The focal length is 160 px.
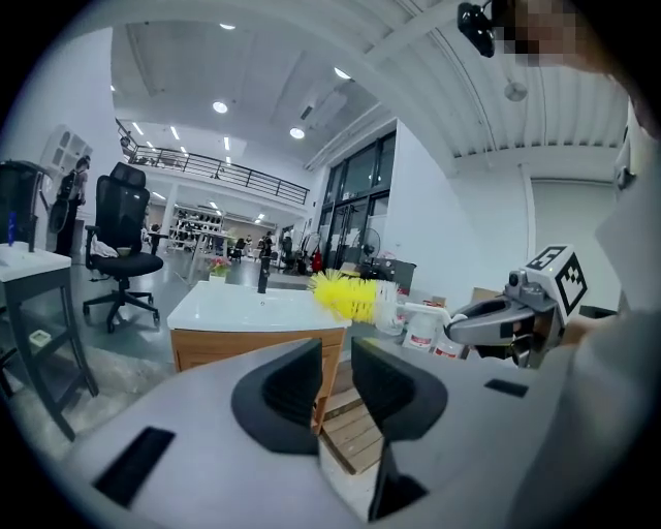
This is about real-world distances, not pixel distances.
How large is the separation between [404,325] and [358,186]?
13.280 feet

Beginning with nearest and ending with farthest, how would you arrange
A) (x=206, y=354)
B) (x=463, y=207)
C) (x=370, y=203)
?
(x=206, y=354)
(x=463, y=207)
(x=370, y=203)

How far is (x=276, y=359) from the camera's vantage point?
0.074 metres

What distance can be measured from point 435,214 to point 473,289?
4.227ft

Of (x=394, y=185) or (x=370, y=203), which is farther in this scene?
(x=370, y=203)

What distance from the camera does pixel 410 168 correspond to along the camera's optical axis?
2.633 m

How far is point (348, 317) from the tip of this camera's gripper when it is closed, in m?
0.066

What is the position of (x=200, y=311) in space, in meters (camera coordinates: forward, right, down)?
(0.389, -0.413, 0.152)

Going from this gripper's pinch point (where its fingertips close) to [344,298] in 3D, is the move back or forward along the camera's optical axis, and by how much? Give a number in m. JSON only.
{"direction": "forward", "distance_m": 0.071}

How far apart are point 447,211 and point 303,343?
2767mm

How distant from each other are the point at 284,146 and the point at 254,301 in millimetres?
6853

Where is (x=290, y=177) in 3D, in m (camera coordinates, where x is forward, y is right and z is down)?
(5.835, -1.751, -3.544)

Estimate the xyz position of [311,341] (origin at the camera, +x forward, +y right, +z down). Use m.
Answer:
(0.100, -0.015, 0.054)

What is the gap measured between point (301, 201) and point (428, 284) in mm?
5839

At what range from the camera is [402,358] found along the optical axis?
0.239 feet

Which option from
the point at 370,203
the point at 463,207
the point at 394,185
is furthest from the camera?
the point at 370,203

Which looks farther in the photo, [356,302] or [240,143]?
[240,143]

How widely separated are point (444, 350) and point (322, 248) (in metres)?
4.579

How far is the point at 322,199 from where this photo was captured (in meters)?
5.841

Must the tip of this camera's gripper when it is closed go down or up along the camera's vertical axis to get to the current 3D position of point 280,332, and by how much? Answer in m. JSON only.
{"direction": "down", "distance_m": 0.173}

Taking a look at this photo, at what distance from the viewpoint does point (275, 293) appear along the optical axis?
78.4 centimetres

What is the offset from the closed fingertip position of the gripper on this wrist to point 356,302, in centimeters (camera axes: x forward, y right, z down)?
(6.7, 1.9, -0.8)

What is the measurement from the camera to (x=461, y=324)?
145 millimetres

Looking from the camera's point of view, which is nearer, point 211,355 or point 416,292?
point 211,355

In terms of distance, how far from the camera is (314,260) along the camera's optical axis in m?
5.080

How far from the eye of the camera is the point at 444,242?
2043 millimetres

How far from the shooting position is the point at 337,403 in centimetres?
75.6
